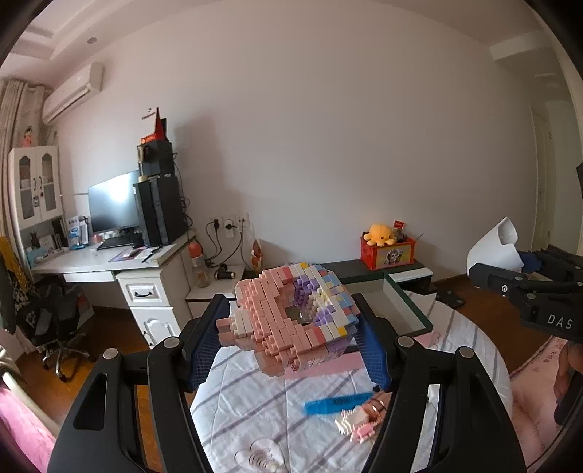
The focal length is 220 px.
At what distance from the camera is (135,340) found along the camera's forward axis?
129.0cm

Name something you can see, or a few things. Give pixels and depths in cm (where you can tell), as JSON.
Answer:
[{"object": "striped tablecloth", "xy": [255, 400], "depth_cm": 27.4}, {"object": "pink brick-built donut", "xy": [292, 320]}, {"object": "pink box", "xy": [331, 365], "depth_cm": 31.1}]

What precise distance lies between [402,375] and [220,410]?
32.2cm

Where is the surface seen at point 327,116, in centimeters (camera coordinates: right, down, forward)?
(26.2, -76.9, 123.6)

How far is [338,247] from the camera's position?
146.4 cm

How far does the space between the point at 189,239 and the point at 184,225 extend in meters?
0.093

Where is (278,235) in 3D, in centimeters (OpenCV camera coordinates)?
(-4.8, -2.1, 142.7)

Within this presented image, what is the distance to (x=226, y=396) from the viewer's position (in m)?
0.281

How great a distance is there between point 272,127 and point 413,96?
1068 mm

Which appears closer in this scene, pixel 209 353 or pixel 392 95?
pixel 209 353

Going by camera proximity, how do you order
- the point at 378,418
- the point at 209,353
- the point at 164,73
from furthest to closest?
the point at 164,73
the point at 378,418
the point at 209,353

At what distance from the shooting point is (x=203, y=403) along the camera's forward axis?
26.4 cm

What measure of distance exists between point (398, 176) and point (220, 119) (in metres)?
1.228

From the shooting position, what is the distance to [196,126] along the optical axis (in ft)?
3.997

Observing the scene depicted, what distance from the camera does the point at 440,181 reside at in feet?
4.466

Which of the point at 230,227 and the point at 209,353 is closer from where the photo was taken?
the point at 209,353

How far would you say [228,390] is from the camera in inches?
11.51

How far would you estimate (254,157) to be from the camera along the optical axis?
1.292 metres
